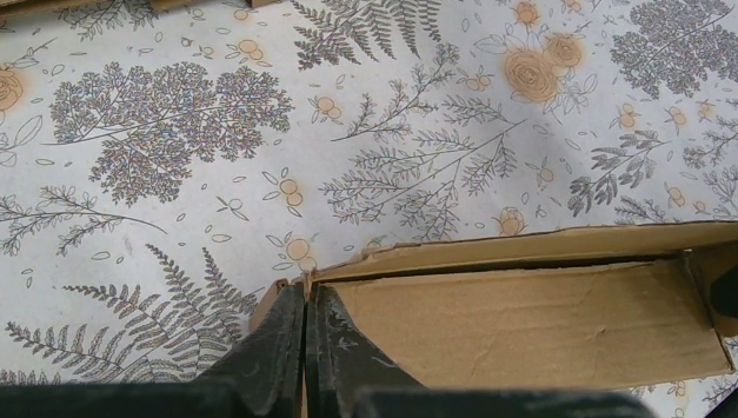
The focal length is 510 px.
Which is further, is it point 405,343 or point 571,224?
point 571,224

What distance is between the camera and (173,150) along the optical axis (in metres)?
0.270

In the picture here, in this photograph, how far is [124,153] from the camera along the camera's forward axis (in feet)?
0.856

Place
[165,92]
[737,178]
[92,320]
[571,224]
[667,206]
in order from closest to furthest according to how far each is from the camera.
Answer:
[92,320] → [165,92] → [571,224] → [667,206] → [737,178]

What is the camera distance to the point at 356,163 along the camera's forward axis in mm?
301

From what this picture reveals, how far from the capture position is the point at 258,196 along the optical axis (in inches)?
10.81

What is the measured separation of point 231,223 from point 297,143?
6.3 cm

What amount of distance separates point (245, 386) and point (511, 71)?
0.339m

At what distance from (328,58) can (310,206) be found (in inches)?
4.06

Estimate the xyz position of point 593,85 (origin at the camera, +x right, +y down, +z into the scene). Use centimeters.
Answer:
(16.0, -8.8, 38.4)

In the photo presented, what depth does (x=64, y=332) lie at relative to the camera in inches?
8.67

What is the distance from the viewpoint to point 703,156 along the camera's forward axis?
390 mm

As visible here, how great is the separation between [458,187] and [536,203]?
0.053m

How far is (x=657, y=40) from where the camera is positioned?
42.4 cm

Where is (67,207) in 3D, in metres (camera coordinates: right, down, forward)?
(-0.152, -0.001, 0.241)

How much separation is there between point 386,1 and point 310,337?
1.011 feet

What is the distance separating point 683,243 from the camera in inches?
7.92

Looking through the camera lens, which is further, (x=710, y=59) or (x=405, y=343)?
(x=710, y=59)

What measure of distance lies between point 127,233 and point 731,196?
15.83 inches

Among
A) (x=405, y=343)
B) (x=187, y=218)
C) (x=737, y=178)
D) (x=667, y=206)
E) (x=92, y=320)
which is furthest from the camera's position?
(x=737, y=178)

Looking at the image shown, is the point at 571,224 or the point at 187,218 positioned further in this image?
the point at 571,224

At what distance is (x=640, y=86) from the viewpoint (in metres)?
0.399

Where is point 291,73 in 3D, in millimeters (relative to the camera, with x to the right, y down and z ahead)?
(-48, -83, 311)
